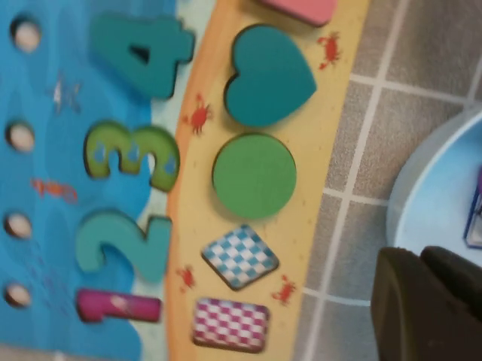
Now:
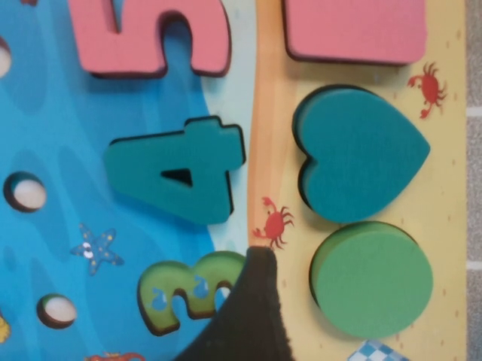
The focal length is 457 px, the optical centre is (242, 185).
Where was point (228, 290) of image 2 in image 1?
[153, 159]
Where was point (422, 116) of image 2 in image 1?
[320, 67]
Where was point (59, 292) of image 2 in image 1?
[26, 123]
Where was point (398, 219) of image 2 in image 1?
[285, 139]
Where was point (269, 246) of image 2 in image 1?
[191, 132]
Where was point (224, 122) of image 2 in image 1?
[184, 27]
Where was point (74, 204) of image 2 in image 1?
[58, 55]
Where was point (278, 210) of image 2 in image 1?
[204, 106]
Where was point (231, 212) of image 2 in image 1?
[171, 96]
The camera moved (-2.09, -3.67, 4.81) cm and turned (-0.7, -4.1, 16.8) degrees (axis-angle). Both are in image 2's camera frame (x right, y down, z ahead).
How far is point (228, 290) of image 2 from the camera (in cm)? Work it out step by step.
Match in image 1: (153, 159)
Lens distortion: small
Corrected for the turn = (153, 159) rotated by (0.7, 4.1, -16.8) degrees = (182, 176)
Disparity in y = 176 - 290 = -114 px
Pixels from centre = 176 - 185 = -9 px
Depth = (focal length × move down - pixels from centre × move ahead) / disparity = (457 × (-3.67) - (-9) × 4.81) / (-114) = (-1677.19 - (-43.29)) / (-114) = -1633.9 / (-114) = 14.3 cm
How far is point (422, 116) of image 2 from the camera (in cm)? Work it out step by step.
Match in image 1: (320, 67)
Lens distortion: small
Corrected for the turn = (320, 67) rotated by (0.7, 4.1, -16.8) degrees = (315, 37)
Disparity in x = 315 - 422 = -107 px
Pixels from centre = 315 - 242 = 73 px
Depth = (focal length × move right - pixels from centre × move ahead) / disparity = (457 × (-2.09) - 73 × 4.81) / (-107) = (-955.13 - 351.13) / (-107) = -1306.26 / (-107) = 12.2 cm
